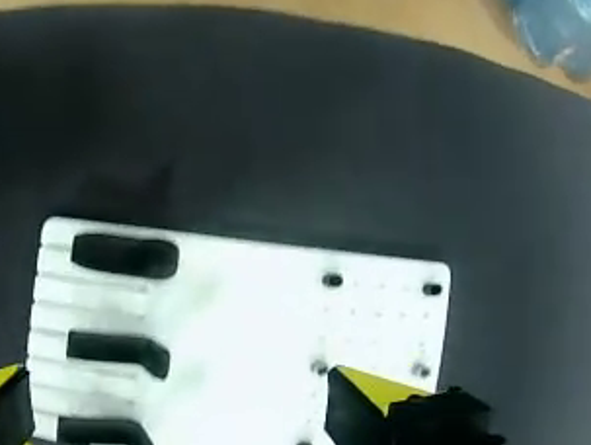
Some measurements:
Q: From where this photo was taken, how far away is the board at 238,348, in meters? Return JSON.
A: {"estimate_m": 0.259}
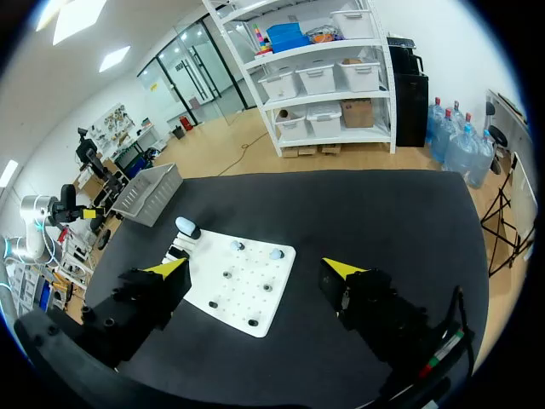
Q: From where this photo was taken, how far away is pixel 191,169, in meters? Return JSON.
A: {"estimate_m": 2.486}
